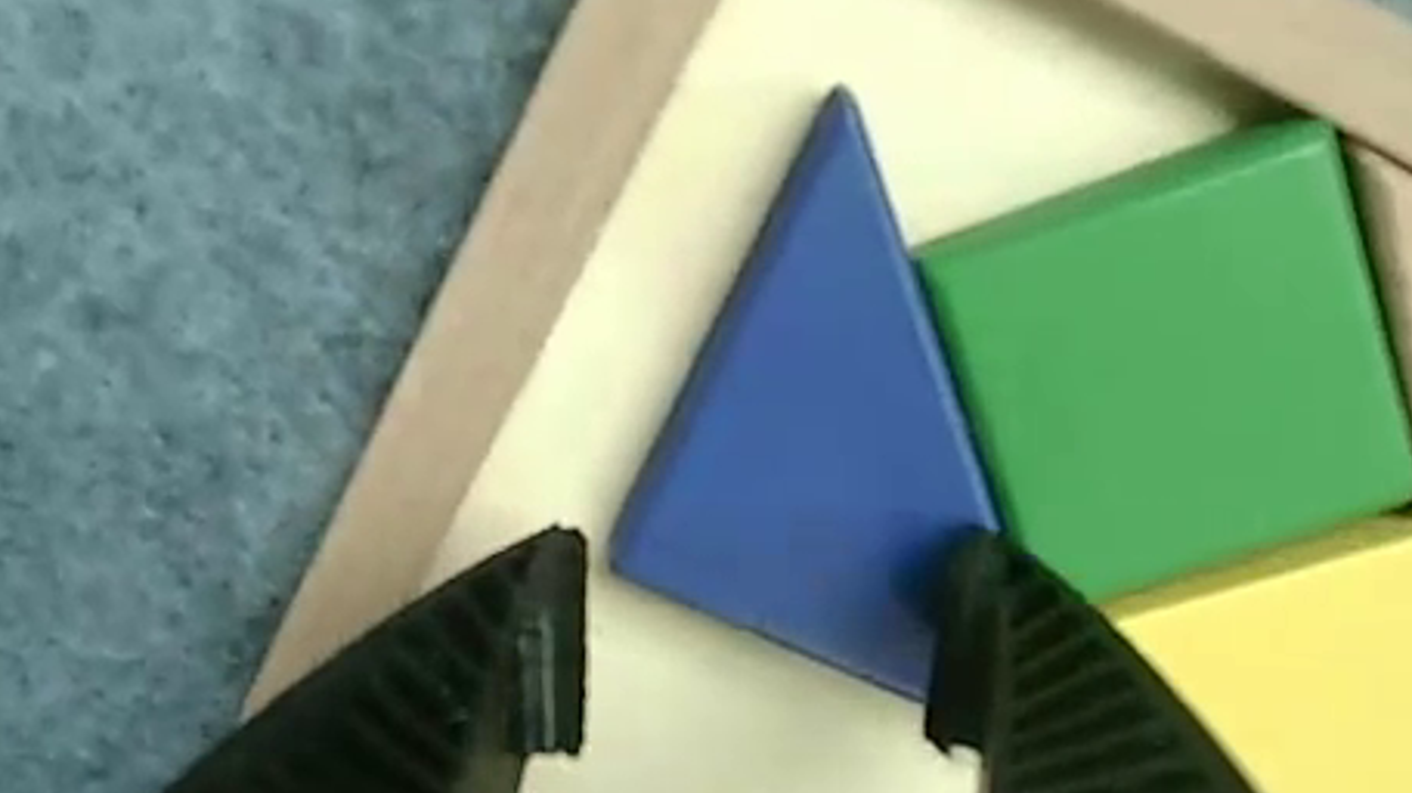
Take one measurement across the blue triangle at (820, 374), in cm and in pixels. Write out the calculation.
Physical size ≈ 2.4 cm
Edge pixels: (715, 328), (973, 442)
Size in pixels = √((973 - 715)² + (442 - 328)²) = 282 px
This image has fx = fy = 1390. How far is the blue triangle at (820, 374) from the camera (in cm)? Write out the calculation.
Depth = focal length × physical size / size in pixels = 1390 × 2.4 / 282 = 11.8 cm
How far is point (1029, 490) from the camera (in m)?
0.12
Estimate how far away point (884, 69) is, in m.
0.12
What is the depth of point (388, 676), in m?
0.10
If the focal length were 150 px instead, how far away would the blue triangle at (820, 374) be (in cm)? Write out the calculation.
Depth = focal length × physical size / size in pixels = 150 × 2.4 / 282 = 1.3 cm
